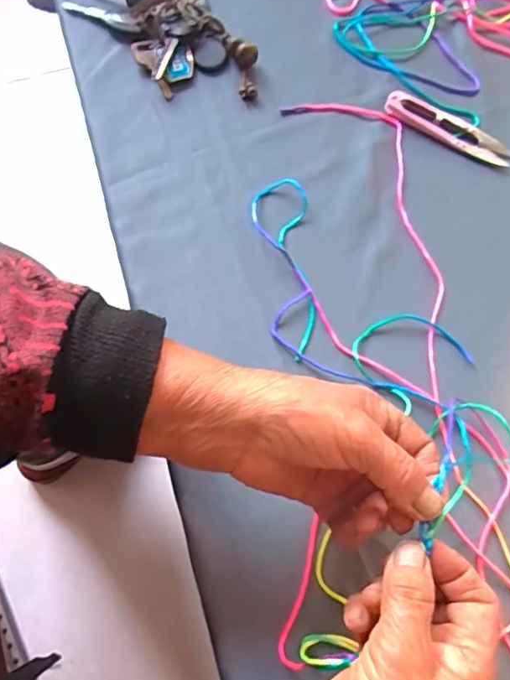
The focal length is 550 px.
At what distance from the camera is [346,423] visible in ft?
0.85

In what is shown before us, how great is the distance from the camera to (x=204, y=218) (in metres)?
0.41

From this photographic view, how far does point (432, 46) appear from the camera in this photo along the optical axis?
1.504ft

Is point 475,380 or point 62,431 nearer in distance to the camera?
point 62,431

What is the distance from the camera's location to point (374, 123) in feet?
1.42

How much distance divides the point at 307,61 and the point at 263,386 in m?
0.31

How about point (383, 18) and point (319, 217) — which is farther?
point (383, 18)

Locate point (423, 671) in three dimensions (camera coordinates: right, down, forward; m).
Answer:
(0.070, 0.138, 0.219)

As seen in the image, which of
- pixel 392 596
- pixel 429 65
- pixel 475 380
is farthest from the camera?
pixel 429 65

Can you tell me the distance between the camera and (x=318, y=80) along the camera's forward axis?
0.45 meters

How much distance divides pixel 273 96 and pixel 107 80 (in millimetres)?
134

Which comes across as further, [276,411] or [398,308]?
[398,308]

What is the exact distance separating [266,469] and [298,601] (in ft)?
0.34

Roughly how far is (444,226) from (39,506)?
2.119 feet

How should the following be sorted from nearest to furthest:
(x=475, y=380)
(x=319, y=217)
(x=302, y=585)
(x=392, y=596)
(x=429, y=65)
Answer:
(x=392, y=596), (x=302, y=585), (x=475, y=380), (x=319, y=217), (x=429, y=65)

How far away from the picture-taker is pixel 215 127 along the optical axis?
0.43 meters

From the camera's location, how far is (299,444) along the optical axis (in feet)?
0.85

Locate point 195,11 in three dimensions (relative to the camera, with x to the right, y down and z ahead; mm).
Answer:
(-48, -259, 453)

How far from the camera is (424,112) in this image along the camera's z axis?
43.1 cm

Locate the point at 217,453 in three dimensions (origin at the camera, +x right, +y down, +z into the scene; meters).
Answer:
(-0.019, 0.057, 0.269)

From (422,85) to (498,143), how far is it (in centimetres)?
7.7

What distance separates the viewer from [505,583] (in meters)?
0.33

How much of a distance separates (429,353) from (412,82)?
8.86 inches
